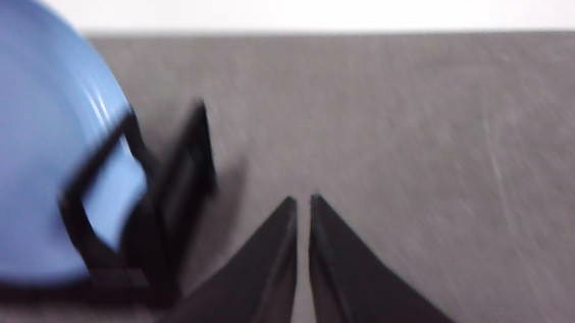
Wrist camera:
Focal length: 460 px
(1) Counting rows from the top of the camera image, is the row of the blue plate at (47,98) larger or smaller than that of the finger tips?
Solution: Smaller.
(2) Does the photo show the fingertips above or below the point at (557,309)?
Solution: Above.
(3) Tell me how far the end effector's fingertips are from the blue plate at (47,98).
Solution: Roughly 28.7 cm.
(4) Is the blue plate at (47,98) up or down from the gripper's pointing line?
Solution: Down.
